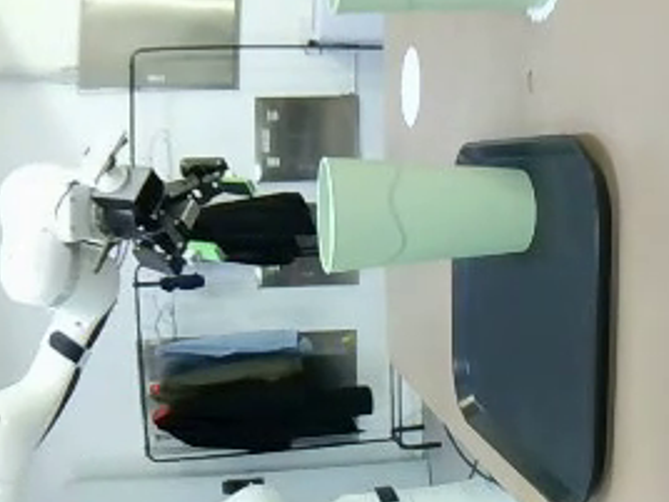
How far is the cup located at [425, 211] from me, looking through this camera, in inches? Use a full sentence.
In this image, the depth of the cup located at [425, 211] is roughly 25.7 inches.
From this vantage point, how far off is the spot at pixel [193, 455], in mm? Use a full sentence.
Along the camera's viewing axis, the spot at pixel [193, 455] is 4583 millimetres out.
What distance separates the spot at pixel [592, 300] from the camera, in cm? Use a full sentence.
From the viewpoint of this photo, the spot at pixel [592, 300] is 55.8 centimetres away.
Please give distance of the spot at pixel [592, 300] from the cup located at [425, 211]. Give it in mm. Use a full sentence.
Taking depth into account, the spot at pixel [592, 300] and the cup located at [425, 211] are 149 millimetres apart.
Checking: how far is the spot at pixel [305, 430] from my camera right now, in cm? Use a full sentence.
Relative to the camera, the spot at pixel [305, 430] sits at a depth of 448.2 centimetres.
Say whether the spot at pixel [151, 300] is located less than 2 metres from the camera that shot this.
no
